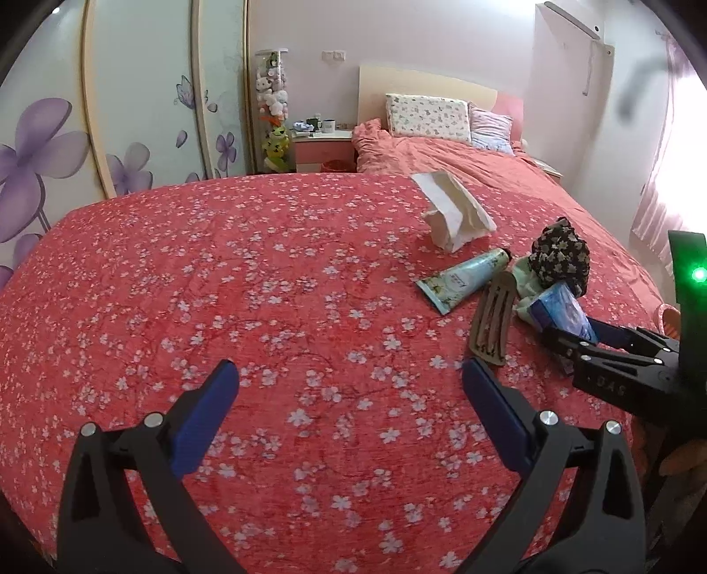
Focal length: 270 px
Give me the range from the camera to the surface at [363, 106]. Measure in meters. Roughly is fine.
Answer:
1.71 m
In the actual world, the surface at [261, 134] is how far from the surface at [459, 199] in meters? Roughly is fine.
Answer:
2.07 m
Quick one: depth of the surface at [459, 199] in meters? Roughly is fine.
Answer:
0.24 m
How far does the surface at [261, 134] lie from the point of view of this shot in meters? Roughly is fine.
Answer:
1.79 m
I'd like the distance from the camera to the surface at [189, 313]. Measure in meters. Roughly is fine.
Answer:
0.20 m
